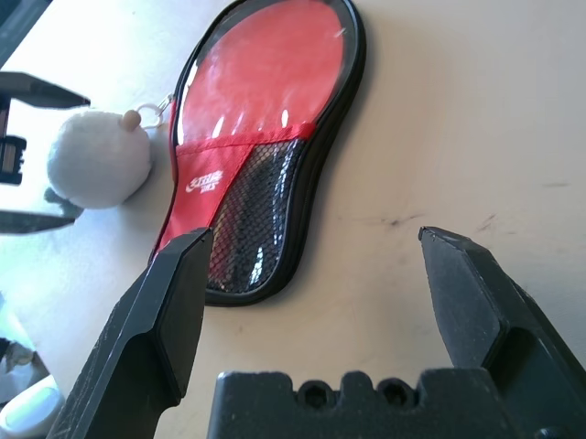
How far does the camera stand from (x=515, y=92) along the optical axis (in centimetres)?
20.9

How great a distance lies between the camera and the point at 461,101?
22.2cm

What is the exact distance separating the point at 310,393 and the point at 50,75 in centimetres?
66.4

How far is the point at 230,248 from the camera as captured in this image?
23.6cm

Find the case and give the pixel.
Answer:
(252, 220)

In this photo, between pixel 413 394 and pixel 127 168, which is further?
pixel 127 168

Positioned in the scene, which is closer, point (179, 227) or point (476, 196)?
point (476, 196)

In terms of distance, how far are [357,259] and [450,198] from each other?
62 millimetres

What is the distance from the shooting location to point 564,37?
20.9 cm

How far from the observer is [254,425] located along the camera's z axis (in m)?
0.055

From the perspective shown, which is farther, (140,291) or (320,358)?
(320,358)

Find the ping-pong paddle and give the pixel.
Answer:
(270, 69)

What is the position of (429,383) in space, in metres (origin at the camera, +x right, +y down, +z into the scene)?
(0.024, 0.028, 0.061)

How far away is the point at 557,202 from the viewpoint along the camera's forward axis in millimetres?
176

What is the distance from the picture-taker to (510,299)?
0.082 metres

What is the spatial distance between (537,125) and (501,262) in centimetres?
8.2

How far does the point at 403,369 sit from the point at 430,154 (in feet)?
0.407

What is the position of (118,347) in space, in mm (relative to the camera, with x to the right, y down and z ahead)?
(-33, 25, 69)

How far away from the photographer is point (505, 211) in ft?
0.606
